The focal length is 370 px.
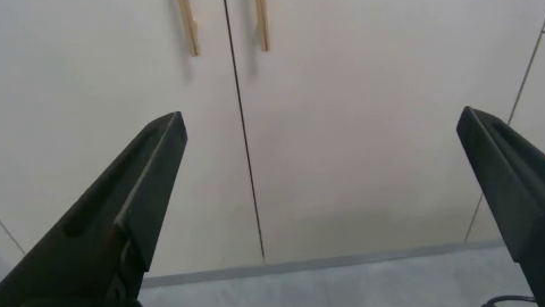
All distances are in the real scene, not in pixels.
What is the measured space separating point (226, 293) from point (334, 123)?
50.4 centimetres

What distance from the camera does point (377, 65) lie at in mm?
443

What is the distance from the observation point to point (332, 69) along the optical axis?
0.44 metres

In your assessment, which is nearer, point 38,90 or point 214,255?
point 38,90

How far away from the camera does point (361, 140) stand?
52.1 centimetres

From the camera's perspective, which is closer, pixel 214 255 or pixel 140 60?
pixel 140 60

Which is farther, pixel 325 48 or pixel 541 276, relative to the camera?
pixel 325 48

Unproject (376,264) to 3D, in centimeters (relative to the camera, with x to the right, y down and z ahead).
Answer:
(23.1, 24.5, 82.1)

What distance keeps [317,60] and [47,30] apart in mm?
287

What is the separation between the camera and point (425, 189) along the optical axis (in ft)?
1.99

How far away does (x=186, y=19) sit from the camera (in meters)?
0.38

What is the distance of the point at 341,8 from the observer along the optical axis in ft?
1.29

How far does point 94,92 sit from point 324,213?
383 mm

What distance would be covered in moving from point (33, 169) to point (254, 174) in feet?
0.95

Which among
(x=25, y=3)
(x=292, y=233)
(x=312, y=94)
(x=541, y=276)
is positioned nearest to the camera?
(x=541, y=276)

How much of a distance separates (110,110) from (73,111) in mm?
42

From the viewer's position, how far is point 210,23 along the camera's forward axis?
1.291ft

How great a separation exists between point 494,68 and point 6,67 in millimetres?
576

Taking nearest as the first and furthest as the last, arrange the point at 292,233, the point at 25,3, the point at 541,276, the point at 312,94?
the point at 541,276, the point at 25,3, the point at 312,94, the point at 292,233

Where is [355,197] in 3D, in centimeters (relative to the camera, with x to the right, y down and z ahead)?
(13.6, 7.0, 60.1)

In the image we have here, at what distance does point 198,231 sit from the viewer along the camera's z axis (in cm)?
61.9

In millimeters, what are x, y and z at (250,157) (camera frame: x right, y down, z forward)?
(-30, 5, 522)

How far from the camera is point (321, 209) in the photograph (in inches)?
24.21
